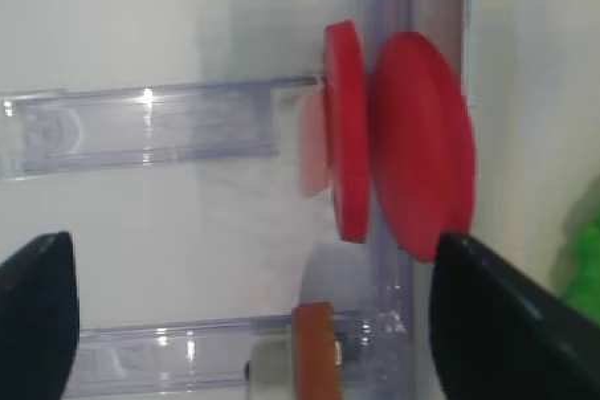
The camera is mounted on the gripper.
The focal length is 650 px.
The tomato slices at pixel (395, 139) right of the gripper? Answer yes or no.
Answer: Yes
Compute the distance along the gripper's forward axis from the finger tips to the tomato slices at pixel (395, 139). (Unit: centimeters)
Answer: Approx. 9.6 centimeters
